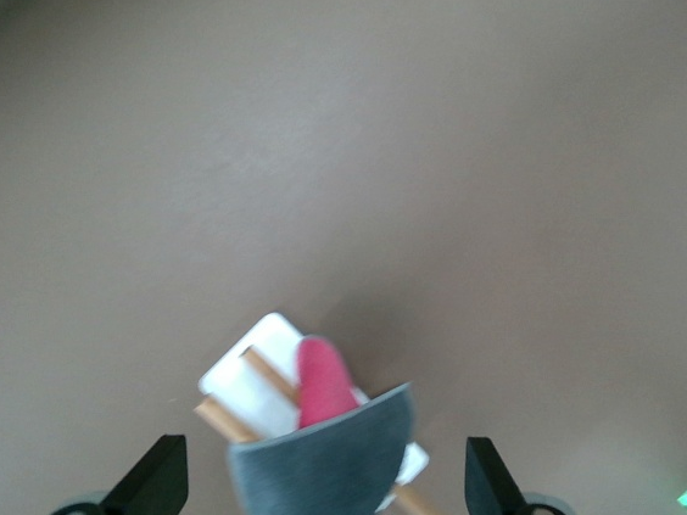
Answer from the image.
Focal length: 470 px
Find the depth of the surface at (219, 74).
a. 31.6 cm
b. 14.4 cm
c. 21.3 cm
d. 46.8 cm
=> d
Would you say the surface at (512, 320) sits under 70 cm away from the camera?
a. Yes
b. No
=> a
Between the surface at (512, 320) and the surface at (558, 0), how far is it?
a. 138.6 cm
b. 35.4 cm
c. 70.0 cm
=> b
